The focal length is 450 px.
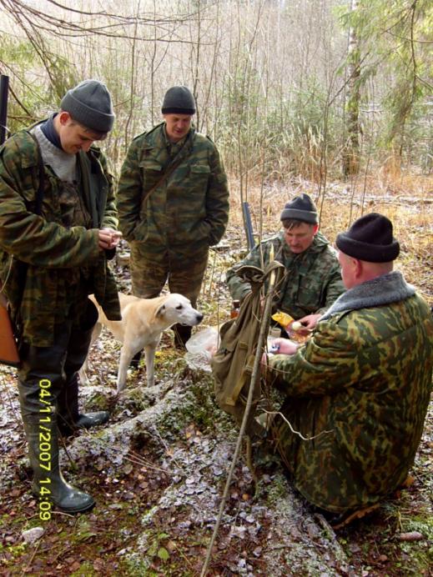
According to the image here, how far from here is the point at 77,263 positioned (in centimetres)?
247

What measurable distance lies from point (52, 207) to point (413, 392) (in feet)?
7.16

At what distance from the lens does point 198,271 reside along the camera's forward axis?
4.71 m

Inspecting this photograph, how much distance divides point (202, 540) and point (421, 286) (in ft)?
16.9

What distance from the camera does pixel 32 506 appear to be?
8.75ft

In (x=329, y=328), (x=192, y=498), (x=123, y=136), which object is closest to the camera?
(x=329, y=328)

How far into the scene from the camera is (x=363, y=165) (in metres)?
9.72

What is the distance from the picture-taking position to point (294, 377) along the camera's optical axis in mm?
2410

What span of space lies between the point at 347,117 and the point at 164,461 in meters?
8.80

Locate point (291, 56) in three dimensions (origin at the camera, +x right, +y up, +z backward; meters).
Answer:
(1.48, 4.58, -8.95)

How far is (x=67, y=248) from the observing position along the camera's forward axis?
8.00ft

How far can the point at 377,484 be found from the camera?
248 cm

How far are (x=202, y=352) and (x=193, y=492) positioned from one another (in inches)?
49.9

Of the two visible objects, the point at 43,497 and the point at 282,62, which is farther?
the point at 282,62

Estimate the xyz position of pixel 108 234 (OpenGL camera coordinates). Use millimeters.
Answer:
(-606, 303, -2559)

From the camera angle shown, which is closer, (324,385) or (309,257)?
(324,385)

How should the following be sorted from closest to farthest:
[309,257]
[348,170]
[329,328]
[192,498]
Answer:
[329,328] → [192,498] → [309,257] → [348,170]

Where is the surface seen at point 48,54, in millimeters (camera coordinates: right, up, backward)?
(-1555, 2169, -4211)

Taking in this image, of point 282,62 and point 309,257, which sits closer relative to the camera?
point 309,257

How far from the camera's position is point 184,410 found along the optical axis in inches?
131

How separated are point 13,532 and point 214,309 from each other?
3658 millimetres

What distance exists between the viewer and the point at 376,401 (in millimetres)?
2318

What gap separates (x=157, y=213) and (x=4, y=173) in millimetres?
2128
